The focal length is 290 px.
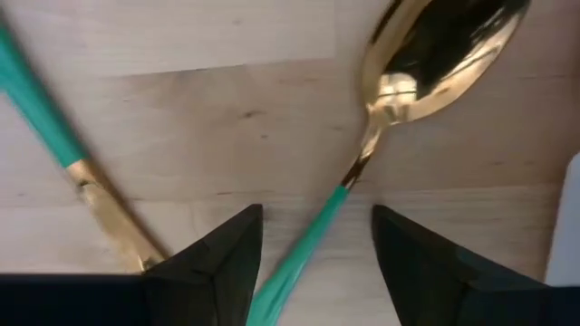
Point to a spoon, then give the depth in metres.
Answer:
(445, 45), 0.081 metres

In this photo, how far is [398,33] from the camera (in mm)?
81

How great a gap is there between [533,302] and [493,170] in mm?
59

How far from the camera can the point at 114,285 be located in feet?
0.113

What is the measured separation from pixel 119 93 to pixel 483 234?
0.429ft

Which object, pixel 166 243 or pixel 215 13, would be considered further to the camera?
pixel 166 243

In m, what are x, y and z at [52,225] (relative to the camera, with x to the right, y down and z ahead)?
(-0.093, 0.024, 0.113)

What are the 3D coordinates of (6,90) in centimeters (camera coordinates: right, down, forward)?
(-9.3, -2.4, 9.5)

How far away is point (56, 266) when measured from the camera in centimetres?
11.9

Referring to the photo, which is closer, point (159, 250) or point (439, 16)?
point (439, 16)

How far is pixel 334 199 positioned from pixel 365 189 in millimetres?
11

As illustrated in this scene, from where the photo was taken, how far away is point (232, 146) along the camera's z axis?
9.7 centimetres

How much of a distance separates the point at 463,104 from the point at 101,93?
114 millimetres

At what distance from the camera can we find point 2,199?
0.364ft

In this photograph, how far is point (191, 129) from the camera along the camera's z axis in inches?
3.81

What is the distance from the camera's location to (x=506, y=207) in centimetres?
9.6

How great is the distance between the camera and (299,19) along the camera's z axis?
3.30 inches

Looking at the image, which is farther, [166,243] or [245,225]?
[166,243]
